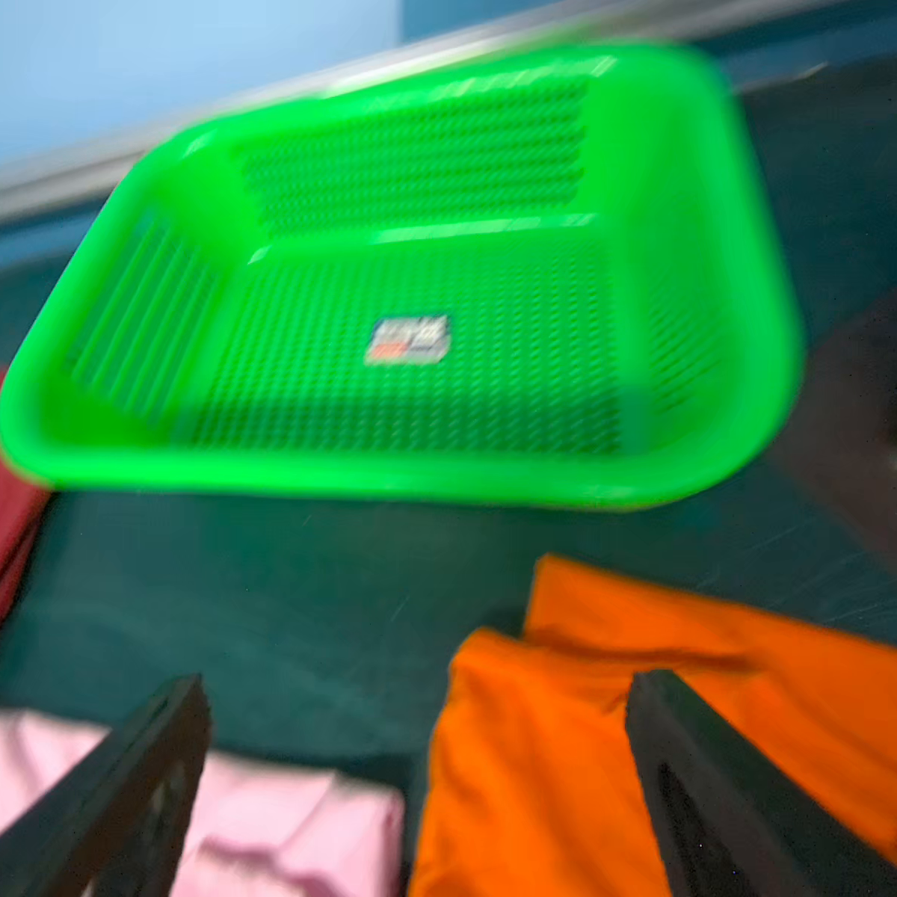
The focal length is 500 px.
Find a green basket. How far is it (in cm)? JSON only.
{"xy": [442, 285], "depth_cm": 38.0}
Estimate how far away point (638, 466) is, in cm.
19.3
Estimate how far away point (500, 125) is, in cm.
33.2
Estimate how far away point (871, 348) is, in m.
0.284
